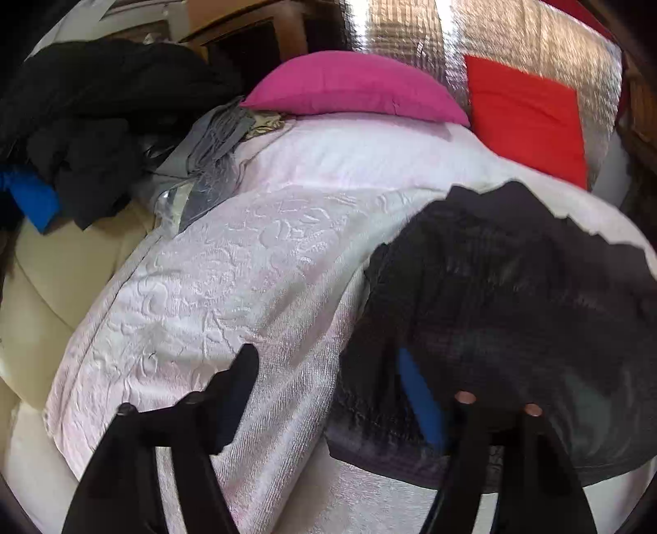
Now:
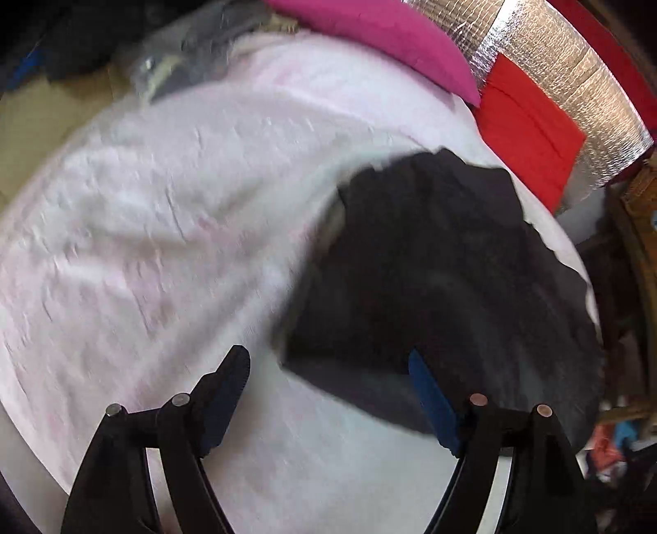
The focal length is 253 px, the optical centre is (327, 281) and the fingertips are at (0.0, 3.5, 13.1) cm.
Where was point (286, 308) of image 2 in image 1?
[330, 402]
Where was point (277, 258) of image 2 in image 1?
[316, 358]
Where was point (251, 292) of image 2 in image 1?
[299, 392]
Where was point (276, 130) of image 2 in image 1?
[295, 229]
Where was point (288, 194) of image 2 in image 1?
[317, 292]
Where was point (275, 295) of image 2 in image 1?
[320, 391]
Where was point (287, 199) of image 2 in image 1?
[317, 298]
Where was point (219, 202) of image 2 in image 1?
[258, 315]
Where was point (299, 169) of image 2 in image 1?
[323, 263]
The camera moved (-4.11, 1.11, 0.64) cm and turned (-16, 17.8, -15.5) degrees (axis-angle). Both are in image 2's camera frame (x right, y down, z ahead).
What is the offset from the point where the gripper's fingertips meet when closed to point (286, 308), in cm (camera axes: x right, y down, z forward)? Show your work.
Match in image 1: (330, 402)
Lens distortion: small
Without the rotation = (330, 402) rotated by (16, -17.8, 15.5) degrees = (230, 315)
Disparity in x = 230 - 286 = -56 px
Pixels from centre = 230 - 327 = -97 px
Depth = (focal length * move right - pixels from centre * move ahead) / disparity = (253 * (-4.11) - (-97) * 0.64) / (-56) = (-1039.83 - (-62.08)) / (-56) = -977.75 / (-56) = 17.5 cm
Right of the camera = (x - centre x) * depth / focal length = (286 - 327) * 17.5 / 253 = -2.8 cm
Down from the camera = (y - centre y) * depth / focal length = (308 - 281) * 17.5 / 253 = 1.9 cm
From the fingertips = (right, down, depth) - fingertips = (-2.8, 1.9, 17.5) - (0.0, 3.5, 13.1) = (-2.8, -1.6, 4.4) cm
Would the fingertips close on that exact spot? no
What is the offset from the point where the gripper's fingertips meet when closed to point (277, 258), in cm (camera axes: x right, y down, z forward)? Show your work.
Match in image 1: (316, 358)
Lens distortion: small
Without the rotation = (316, 358) rotated by (16, -17.8, 15.5) degrees = (224, 271)
Disparity in x = 224 - 277 = -53 px
Pixels from centre = 224 - 327 = -103 px
Depth = (focal length * move right - pixels from centre * move ahead) / disparity = (253 * (-4.11) - (-103) * 0.64) / (-53) = (-1039.83 - (-65.92)) / (-53) = -973.91 / (-53) = 18.4 cm
Right of the camera = (x - centre x) * depth / focal length = (277 - 327) * 18.4 / 253 = -3.6 cm
Down from the camera = (y - centre y) * depth / focal length = (258 - 281) * 18.4 / 253 = -1.7 cm
From the fingertips = (right, down, depth) - fingertips = (-3.6, -1.7, 18.4) - (0.0, 3.5, 13.1) = (-3.6, -5.2, 5.3) cm
Would the fingertips close on that exact spot? no
